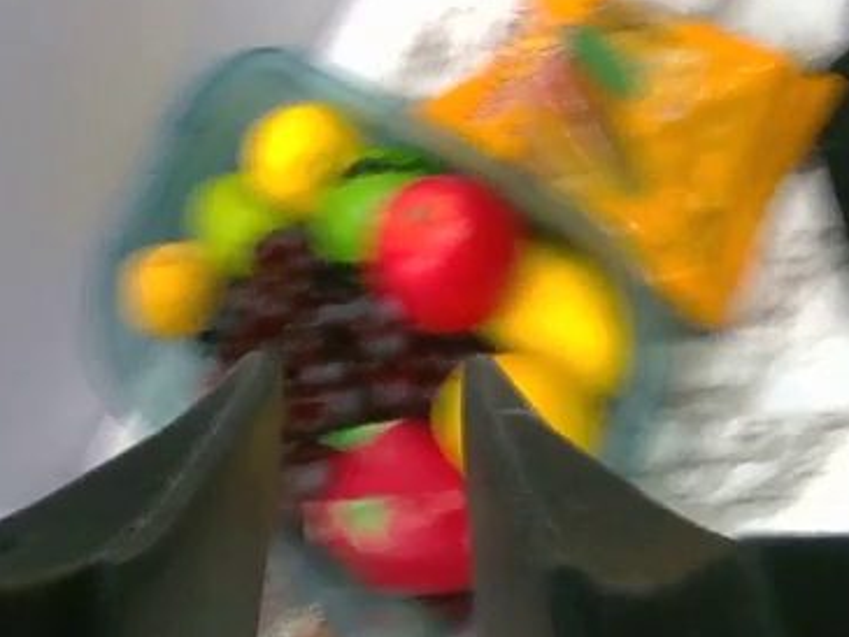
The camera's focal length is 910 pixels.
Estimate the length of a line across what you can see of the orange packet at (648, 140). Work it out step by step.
Real size ≈ 16.1 cm
Endpoints: (491, 60), (767, 200)
Apparent size = √((767 − 491)² + (200 − 60)²) = 309 px
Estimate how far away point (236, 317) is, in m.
0.518
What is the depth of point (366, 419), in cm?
48.9
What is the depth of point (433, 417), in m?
0.478
